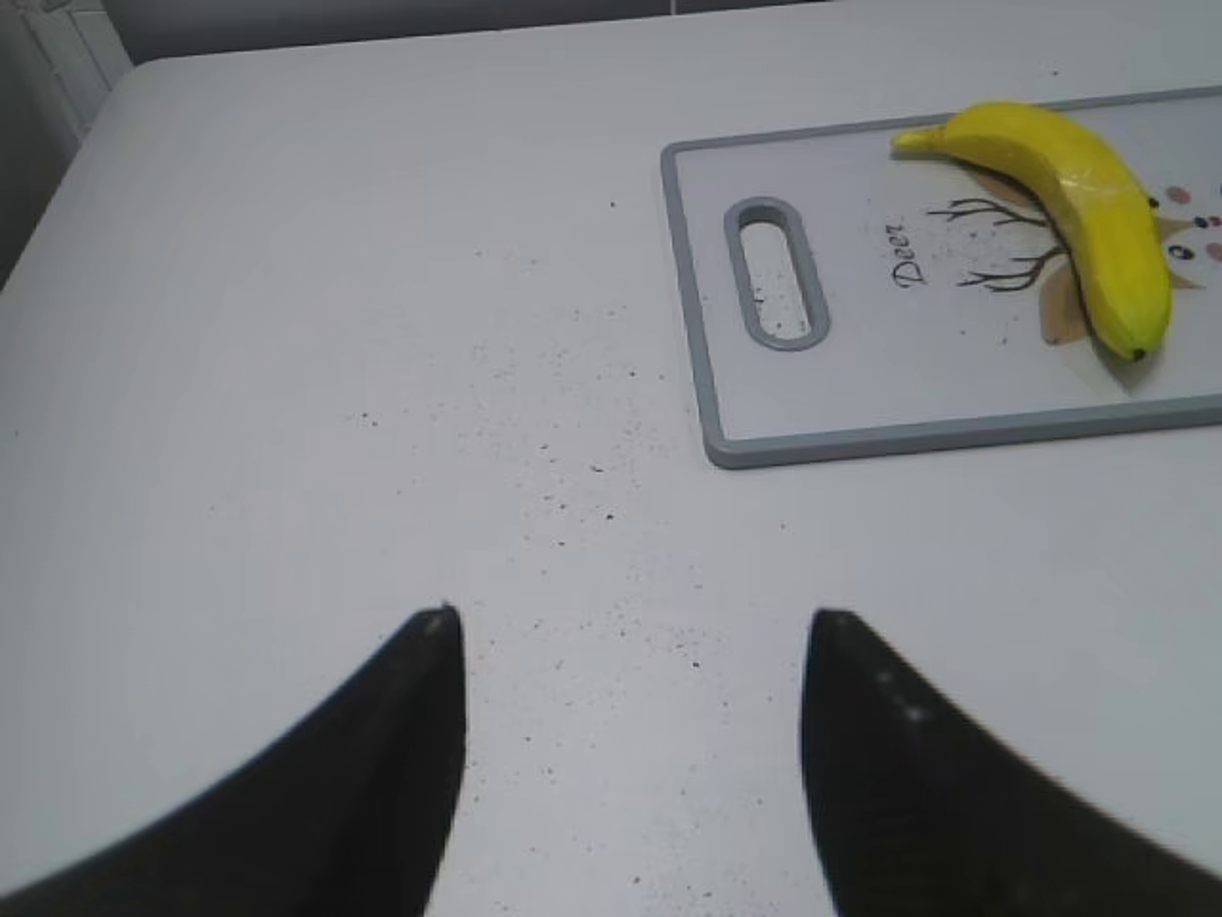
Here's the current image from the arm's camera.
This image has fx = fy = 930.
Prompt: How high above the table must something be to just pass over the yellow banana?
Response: It reaches 0.039 m.

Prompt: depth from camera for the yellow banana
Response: That's 0.429 m.

